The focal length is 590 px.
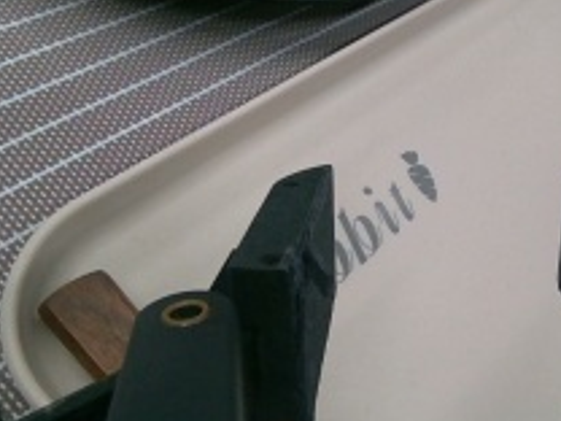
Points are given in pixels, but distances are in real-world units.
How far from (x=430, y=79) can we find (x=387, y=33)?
0.025 meters

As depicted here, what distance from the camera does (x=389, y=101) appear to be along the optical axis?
0.689 feet

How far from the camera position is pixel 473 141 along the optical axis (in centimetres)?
20.9

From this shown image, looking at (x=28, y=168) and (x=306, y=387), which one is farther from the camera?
(x=28, y=168)

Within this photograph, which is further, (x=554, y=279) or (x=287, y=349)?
(x=554, y=279)

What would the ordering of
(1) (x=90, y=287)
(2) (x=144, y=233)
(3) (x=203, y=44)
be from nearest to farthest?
(1) (x=90, y=287) → (2) (x=144, y=233) → (3) (x=203, y=44)

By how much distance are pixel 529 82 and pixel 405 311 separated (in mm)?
127

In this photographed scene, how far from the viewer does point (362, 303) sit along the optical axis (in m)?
0.166

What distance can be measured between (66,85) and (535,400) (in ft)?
0.551

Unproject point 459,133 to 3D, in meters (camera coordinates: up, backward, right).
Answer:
(0.029, -0.209, 0.066)

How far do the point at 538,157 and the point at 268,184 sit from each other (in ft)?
0.349

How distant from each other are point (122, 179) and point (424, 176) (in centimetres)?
9.6

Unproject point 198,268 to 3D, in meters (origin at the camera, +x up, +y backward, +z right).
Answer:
(-0.015, -0.163, -0.021)

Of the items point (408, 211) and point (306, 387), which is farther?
point (408, 211)

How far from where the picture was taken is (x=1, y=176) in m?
0.170

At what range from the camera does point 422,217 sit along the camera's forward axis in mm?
186

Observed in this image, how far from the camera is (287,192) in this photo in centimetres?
10.0

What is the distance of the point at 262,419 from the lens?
0.084 meters

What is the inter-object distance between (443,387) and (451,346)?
13 millimetres

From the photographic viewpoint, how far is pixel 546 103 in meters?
0.228

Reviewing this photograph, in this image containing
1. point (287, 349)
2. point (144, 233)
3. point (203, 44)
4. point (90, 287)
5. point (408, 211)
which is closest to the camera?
point (287, 349)

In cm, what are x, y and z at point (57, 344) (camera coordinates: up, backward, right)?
(-3.0, -14.3, -4.9)

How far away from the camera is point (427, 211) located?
0.615 ft
